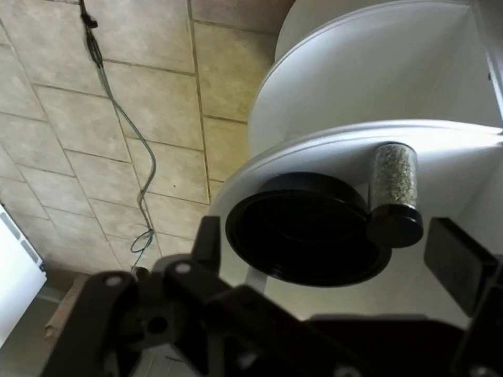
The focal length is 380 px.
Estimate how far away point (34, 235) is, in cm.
232.5
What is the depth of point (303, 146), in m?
0.391
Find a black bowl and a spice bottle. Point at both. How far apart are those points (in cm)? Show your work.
Black bowl: pixel (306, 236), depth: about 49.2 cm
Spice bottle: pixel (394, 180), depth: about 32.4 cm
Gap across the image: about 8.4 cm
Depth gap = 49.2 - 32.4 = 16.8 cm
Straight-line distance = sqrt(gap across the image^2 + depth gap^2) = sqrt(8.4^2 + 16.8^2) = 18.8 cm
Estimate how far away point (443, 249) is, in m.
0.148
